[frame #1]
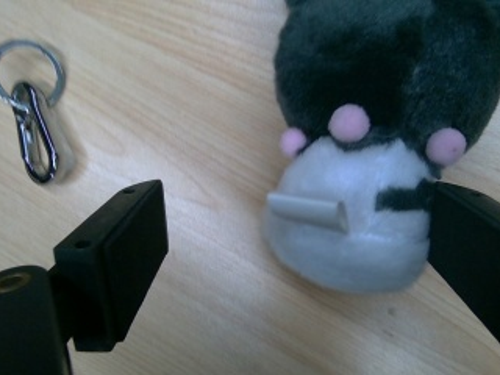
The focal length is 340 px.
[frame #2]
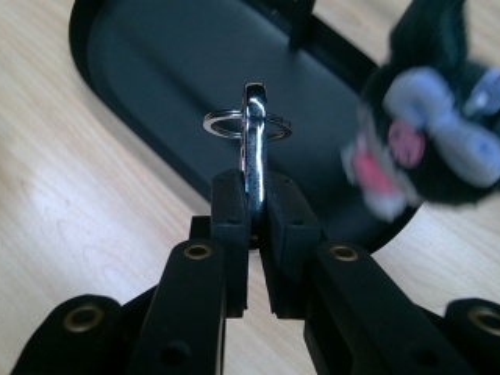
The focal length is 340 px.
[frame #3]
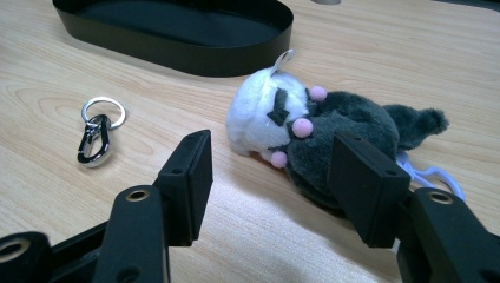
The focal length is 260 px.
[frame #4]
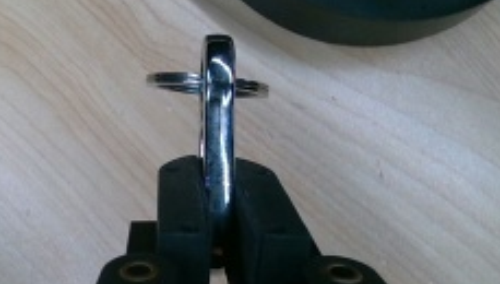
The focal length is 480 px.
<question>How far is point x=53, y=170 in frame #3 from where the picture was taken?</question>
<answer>165 mm</answer>
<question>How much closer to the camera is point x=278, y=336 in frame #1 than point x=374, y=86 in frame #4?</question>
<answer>58 mm</answer>
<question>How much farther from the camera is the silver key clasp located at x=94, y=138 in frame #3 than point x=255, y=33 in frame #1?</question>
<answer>38 mm</answer>
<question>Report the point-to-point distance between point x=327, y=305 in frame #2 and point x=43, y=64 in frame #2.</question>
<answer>306 mm</answer>
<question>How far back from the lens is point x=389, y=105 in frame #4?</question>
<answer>203 mm</answer>
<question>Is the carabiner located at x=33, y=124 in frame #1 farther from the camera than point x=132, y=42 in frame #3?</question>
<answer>No</answer>
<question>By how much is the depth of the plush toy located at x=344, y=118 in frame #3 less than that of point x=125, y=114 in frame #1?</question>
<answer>21 mm</answer>
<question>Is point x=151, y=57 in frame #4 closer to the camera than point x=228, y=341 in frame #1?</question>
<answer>No</answer>
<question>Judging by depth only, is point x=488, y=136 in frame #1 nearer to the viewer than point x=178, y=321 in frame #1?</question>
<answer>Yes</answer>
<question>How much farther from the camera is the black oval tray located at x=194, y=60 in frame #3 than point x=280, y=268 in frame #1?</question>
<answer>90 mm</answer>
